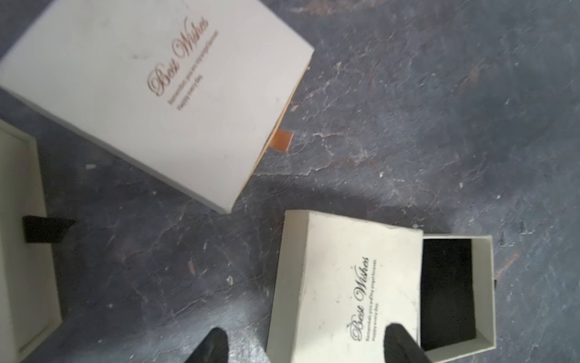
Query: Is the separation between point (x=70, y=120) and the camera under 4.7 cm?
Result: no
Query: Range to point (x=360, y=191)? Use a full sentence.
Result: The distance between the lens and point (x=360, y=191) is 19.0 cm.
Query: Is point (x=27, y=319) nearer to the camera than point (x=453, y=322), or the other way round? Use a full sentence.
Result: Checking point (x=453, y=322) against point (x=27, y=319), the one with less depth is point (x=27, y=319).
